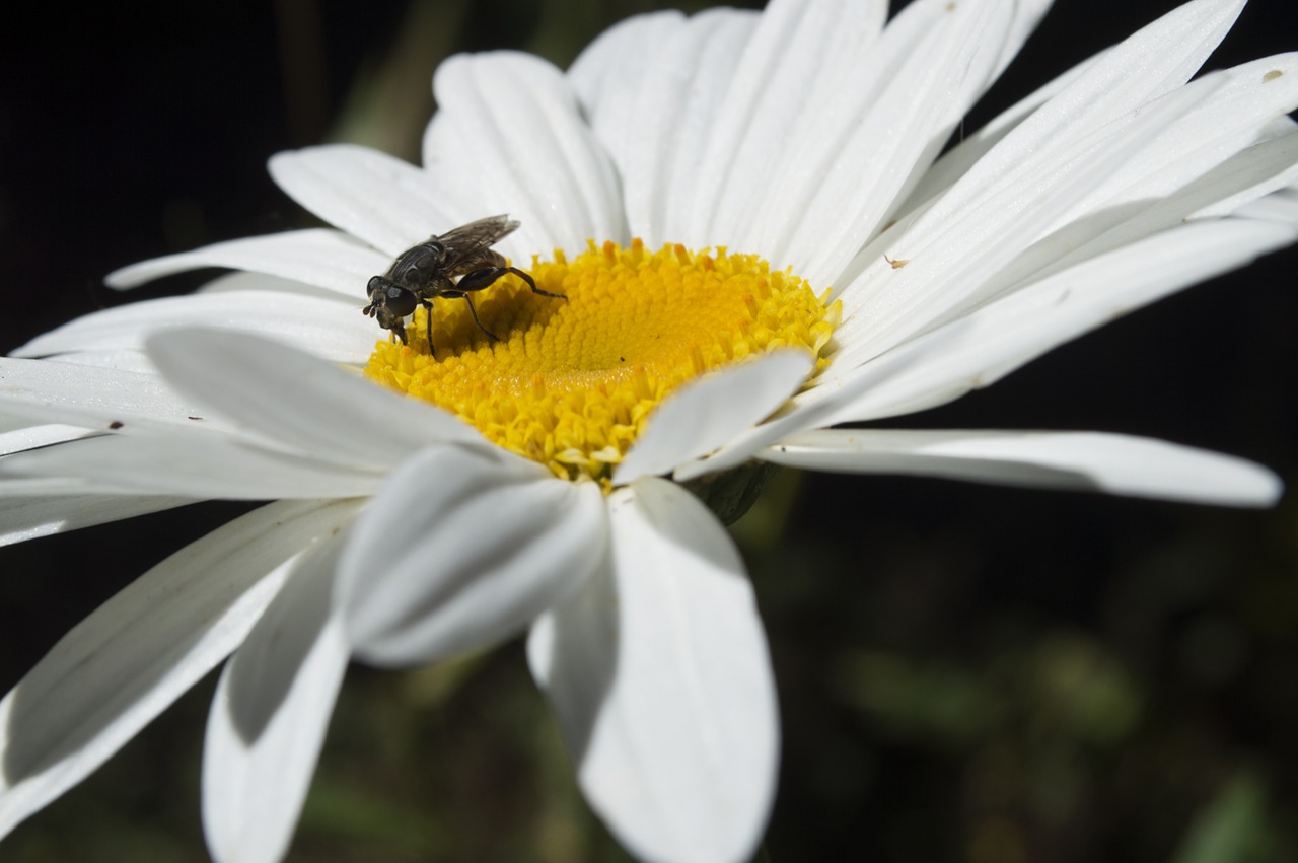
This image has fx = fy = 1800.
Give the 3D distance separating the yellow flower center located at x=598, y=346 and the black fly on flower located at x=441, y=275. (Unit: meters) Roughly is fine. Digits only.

0.01

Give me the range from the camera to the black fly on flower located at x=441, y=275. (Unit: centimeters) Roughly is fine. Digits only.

9

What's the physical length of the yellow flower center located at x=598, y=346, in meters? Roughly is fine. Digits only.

0.02

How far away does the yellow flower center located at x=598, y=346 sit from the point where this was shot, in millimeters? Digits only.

89

